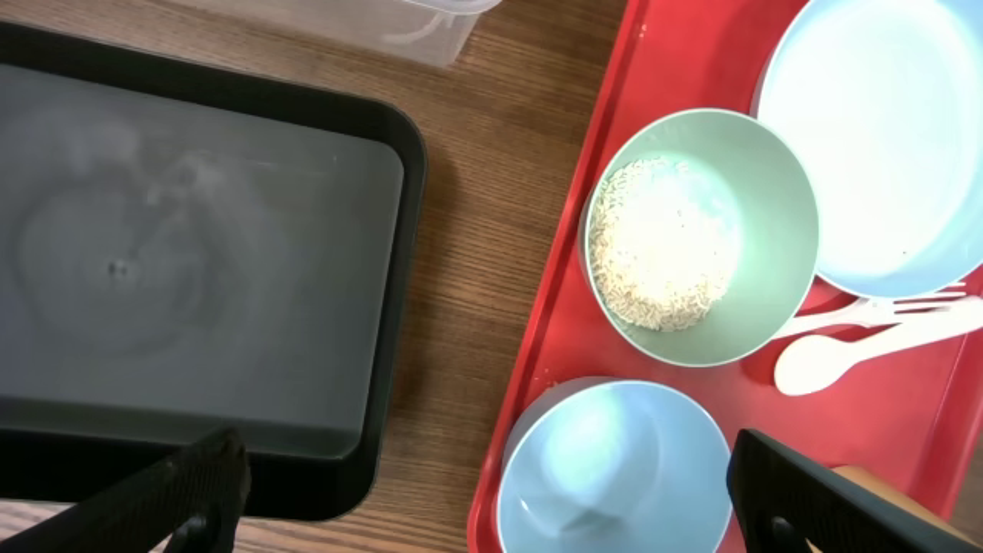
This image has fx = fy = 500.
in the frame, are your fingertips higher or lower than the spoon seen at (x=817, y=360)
lower
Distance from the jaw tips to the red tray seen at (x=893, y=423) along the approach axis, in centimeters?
17.2
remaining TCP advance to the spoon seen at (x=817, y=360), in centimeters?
17.0
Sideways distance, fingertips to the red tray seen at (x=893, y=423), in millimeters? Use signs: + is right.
+256
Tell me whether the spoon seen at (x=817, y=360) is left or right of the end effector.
right
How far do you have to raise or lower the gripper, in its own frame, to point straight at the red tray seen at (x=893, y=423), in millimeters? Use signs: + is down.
+150
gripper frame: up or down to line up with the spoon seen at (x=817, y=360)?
down
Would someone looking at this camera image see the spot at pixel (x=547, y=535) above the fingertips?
no
